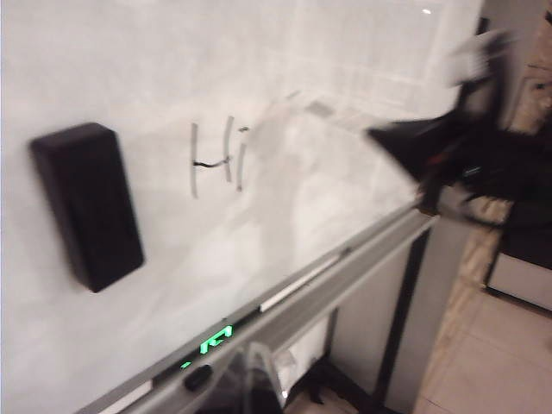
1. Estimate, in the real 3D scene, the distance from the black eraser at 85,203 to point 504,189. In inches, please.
12.6 in
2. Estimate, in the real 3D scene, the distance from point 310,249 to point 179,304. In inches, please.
10.8 in
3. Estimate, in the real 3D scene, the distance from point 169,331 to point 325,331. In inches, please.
51.8 in
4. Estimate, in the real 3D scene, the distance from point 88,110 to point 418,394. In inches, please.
61.8 in
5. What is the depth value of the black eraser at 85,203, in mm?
276 mm
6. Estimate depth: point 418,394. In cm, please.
148.2 cm
